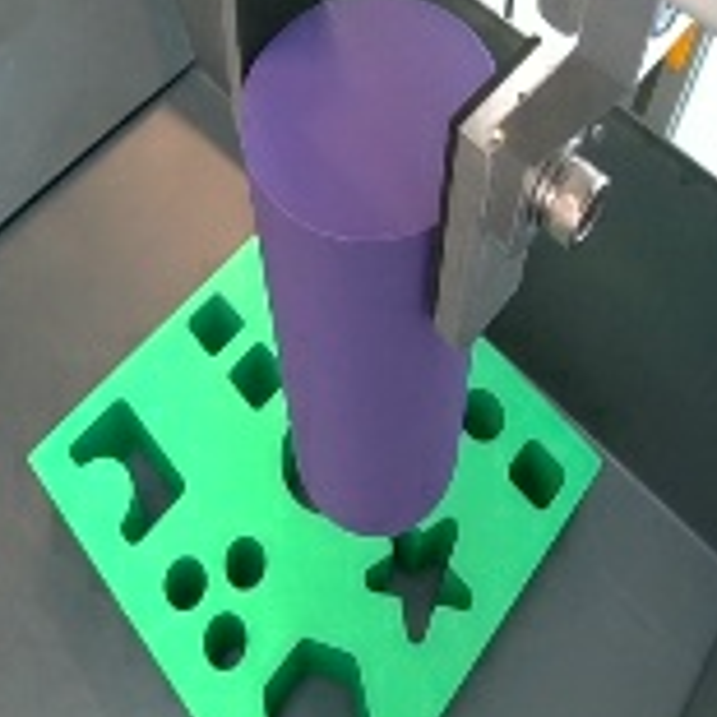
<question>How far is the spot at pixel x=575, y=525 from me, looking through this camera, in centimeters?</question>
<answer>45.0 centimeters</answer>
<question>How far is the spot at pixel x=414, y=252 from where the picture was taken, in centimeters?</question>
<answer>12.6 centimeters</answer>
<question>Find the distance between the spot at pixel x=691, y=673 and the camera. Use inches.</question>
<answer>16.5 inches</answer>
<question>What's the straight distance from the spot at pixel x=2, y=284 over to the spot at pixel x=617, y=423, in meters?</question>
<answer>0.420 meters</answer>
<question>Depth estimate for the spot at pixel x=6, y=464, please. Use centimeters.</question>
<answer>44.3 centimeters</answer>
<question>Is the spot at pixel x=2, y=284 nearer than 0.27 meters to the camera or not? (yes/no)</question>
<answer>no</answer>
